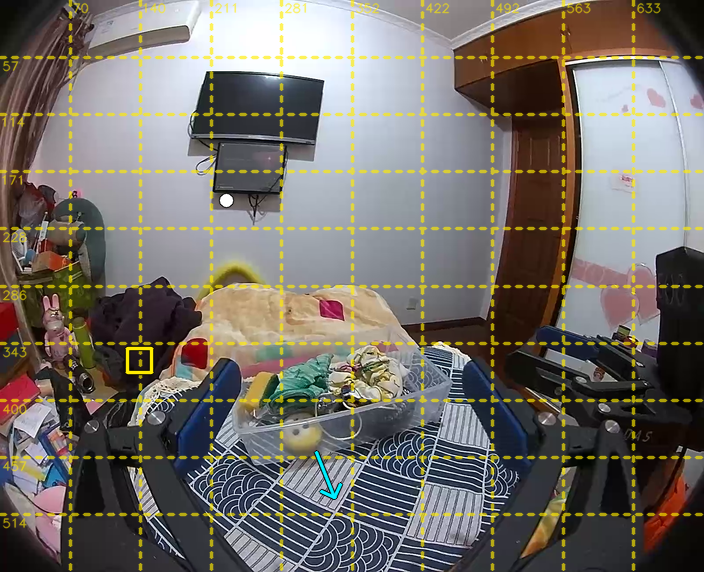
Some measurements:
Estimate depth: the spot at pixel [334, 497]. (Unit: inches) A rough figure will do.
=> 9 in
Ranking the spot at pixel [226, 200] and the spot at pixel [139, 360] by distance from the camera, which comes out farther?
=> the spot at pixel [226, 200]
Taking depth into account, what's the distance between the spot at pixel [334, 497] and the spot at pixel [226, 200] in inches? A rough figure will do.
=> 61 in
